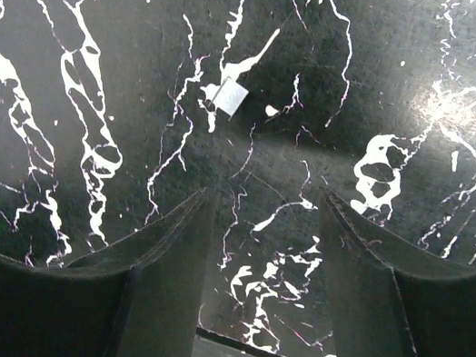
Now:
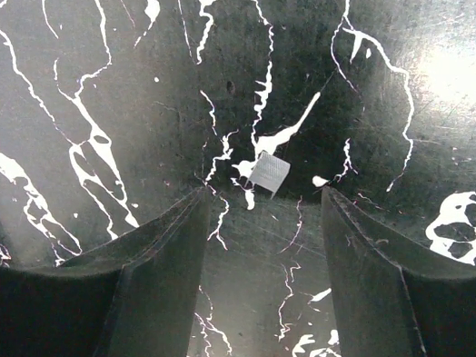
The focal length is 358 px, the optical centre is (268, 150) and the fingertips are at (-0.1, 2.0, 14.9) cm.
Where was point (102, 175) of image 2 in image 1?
[86, 85]
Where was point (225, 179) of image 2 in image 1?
[193, 100]
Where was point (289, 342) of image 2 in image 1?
[229, 273]
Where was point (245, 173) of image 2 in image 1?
[211, 96]
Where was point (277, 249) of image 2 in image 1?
[229, 174]
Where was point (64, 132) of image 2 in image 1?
[60, 39]
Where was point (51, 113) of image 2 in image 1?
[51, 19]
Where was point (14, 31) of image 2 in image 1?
out of view
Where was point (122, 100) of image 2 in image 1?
[115, 15]
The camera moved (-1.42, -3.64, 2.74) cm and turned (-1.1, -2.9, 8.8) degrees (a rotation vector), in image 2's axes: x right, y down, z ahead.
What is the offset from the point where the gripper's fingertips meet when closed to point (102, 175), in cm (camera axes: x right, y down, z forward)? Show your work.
In image 1: (86, 85)
Lens distortion: small
Corrected for the turn = (86, 85) rotated by (1.1, 2.9, -8.8) degrees = (100, 106)
Parallax in y = 106 - 175 = -69 px
Pixels from centre = 106 - 150 = -44 px
Depth = (focal length × move down - pixels from centre × move ahead) / parallax = (358 × (-3.64) - (-44) × 2.74) / (-69) = (-1303.12 - (-120.56)) / (-69) = -1182.56 / (-69) = 17.1 cm
Right of the camera = (x - centre x) × depth / focal length = (102 - 268) × 17.1 / 358 = -7.9 cm
Down from the camera = (y - centre y) × depth / focal length = (175 - 150) × 17.1 / 358 = 1.2 cm
Offset = (right, down, depth) - fingertips = (-7.9, 1.2, 17.1) - (-0.1, 2.0, 14.9) = (-7.8, -0.8, 2.2) cm
Would the fingertips close on that exact spot? no
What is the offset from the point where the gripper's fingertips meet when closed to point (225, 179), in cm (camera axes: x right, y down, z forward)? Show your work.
In image 1: (193, 100)
Lens distortion: small
Corrected for the turn = (193, 100) rotated by (1.1, 2.9, -8.8) degrees = (204, 104)
Parallax in y = 104 - 179 = -75 px
Pixels from centre = 104 - 150 = -46 px
Depth = (focal length × move down - pixels from centre × move ahead) / parallax = (358 × (-3.64) - (-46) × 2.74) / (-75) = (-1303.12 - (-126.04)) / (-75) = -1177.08 / (-75) = 15.7 cm
Right of the camera = (x - centre x) × depth / focal length = (225 - 268) × 15.7 / 358 = -1.9 cm
Down from the camera = (y - centre y) × depth / focal length = (179 - 150) × 15.7 / 358 = 1.3 cm
Offset = (right, down, depth) - fingertips = (-1.9, 1.3, 15.7) - (-0.1, 2.0, 14.9) = (-1.8, -0.7, 0.8) cm
Would the fingertips close on that exact spot? maybe
